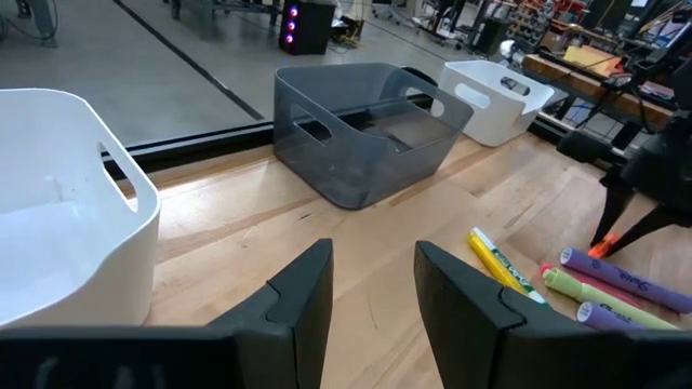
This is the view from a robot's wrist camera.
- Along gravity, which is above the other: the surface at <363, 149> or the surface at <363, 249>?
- the surface at <363, 149>
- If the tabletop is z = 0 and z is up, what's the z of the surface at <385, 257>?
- around 0.0 centimeters
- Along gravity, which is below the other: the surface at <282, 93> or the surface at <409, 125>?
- the surface at <409, 125>
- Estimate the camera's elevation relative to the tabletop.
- around 19.9 centimeters
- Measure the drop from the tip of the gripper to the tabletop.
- around 12.4 centimeters
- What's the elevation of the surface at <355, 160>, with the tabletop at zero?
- around 5.4 centimeters
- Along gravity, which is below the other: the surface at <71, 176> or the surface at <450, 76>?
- the surface at <71, 176>
